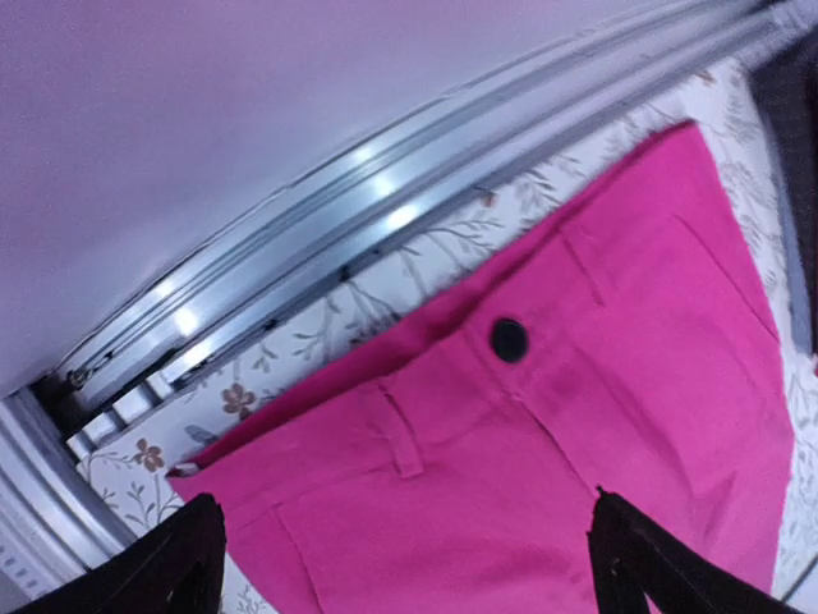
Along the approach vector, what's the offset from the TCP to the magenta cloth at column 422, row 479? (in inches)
3.4 in ahead.
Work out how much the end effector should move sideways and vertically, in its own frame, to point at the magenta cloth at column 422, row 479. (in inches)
Shift 0.3 in right and 3.2 in down.
